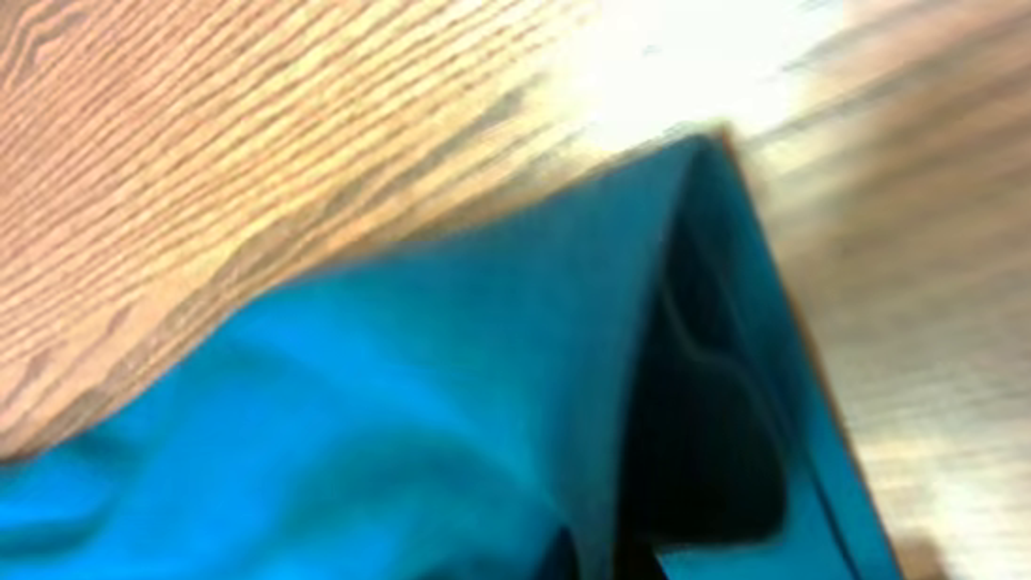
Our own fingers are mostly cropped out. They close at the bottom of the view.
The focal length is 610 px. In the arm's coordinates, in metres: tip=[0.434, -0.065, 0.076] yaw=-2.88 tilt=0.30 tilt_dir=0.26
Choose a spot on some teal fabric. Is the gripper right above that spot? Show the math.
Teal fabric: at (341, 511)
Going straight down, the gripper lands at: (683, 355)
Offset right in the image: about -0.121 m
Offset up in the image: about -0.080 m
Image right, in the arm's axes = (cos(yaw), sin(yaw)) = (cos(-2.88), sin(-2.88)) = (-0.966, -0.259)
Image up, in the arm's axes = (-sin(yaw), cos(yaw)) = (0.259, -0.966)
Move = offset right * image right + offset up * image up = -0.121 * (-0.966, -0.259) + (-0.080) * (0.259, -0.966) = (0.096, 0.109) m
New position = tip + move = (0.434, -0.065) + (0.096, 0.109) = (0.530, 0.044) m
Distance to move = sqrt(0.096^2 + 0.109^2) = 0.145 m
Lined up (within 0.02 m)? 0.145 >= 0.02, so no
